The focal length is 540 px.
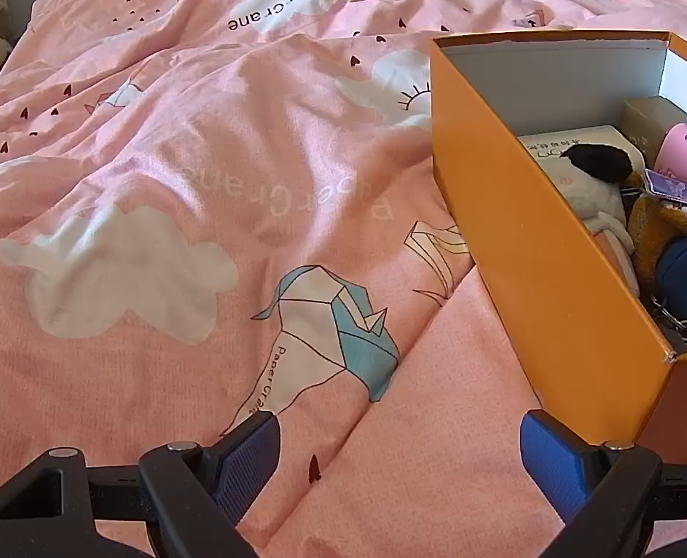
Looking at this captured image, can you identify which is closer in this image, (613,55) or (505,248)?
(505,248)

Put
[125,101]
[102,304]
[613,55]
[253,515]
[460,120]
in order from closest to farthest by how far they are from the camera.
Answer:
1. [253,515]
2. [102,304]
3. [460,120]
4. [613,55]
5. [125,101]

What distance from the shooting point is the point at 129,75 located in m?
0.637

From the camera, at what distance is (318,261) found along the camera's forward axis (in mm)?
346

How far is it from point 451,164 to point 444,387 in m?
0.156

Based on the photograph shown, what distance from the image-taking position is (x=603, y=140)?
1.297 ft

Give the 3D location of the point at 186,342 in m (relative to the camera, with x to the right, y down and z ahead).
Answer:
(-0.087, 0.035, 0.291)

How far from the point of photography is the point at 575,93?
0.396 meters

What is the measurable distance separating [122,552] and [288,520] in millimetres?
205

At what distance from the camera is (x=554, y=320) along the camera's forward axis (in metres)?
0.228

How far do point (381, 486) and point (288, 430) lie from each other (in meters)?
0.058

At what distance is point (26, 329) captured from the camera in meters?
0.238

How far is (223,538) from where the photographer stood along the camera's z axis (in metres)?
0.069

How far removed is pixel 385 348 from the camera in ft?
1.011

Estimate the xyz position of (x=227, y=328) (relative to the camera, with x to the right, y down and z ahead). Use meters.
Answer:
(-0.068, 0.028, 0.314)

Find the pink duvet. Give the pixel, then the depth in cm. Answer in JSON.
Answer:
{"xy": [143, 213], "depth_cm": 33.7}

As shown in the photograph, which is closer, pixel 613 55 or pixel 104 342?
pixel 104 342

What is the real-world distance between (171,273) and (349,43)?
0.356 m
